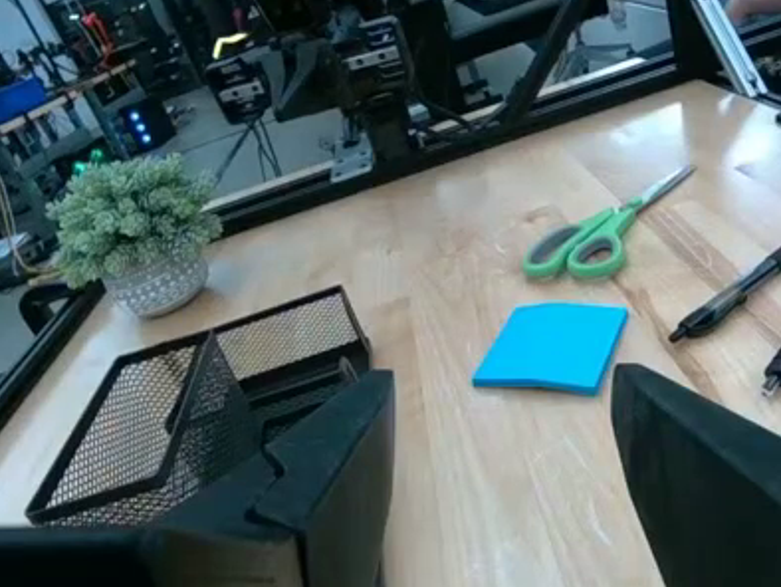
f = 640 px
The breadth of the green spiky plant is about thirteen centimetres.
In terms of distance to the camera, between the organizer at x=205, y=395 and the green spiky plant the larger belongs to the green spiky plant.
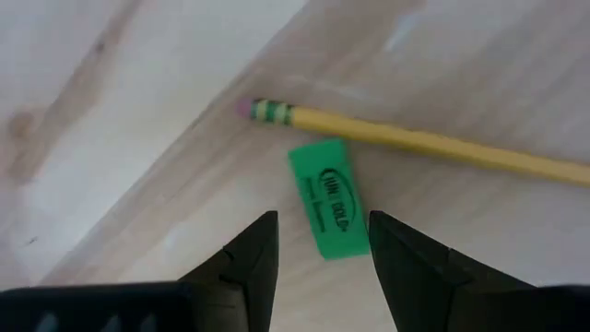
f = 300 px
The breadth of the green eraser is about two centimetres.
